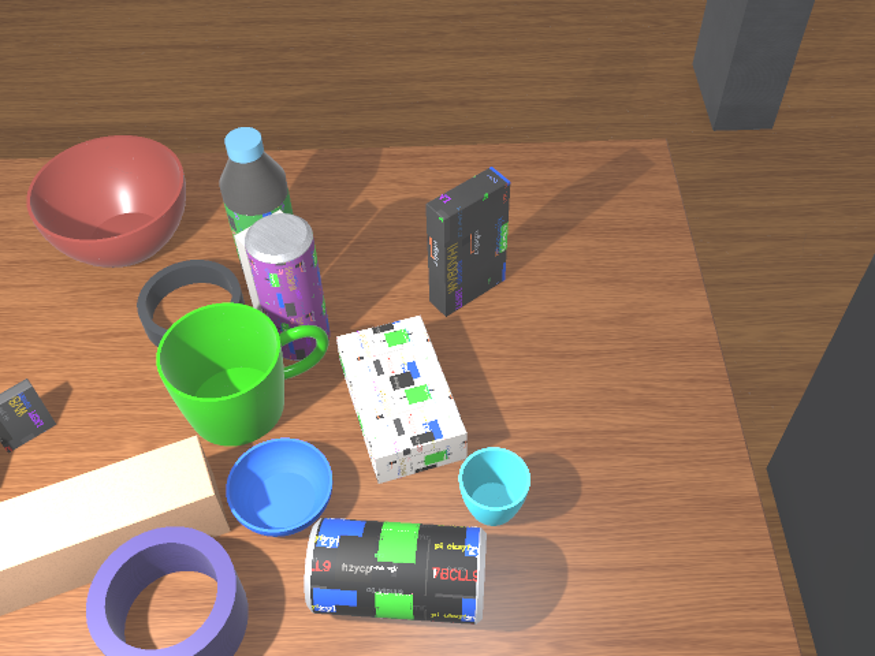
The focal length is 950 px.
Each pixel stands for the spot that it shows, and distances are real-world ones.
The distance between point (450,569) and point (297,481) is 7 inches.
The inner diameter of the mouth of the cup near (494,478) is 2 inches.
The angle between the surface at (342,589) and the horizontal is 51 deg.
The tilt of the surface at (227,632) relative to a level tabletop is 89 deg.
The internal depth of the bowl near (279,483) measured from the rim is 1 inch.
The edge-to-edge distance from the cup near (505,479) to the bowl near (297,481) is 4 inches.
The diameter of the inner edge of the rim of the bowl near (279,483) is 3 inches.
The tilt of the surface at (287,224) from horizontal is 0 deg.
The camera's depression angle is 52 deg.
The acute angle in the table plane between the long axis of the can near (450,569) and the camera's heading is 84 deg.
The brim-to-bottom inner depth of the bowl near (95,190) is 3 inches.
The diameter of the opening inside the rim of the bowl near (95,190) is 5 inches.
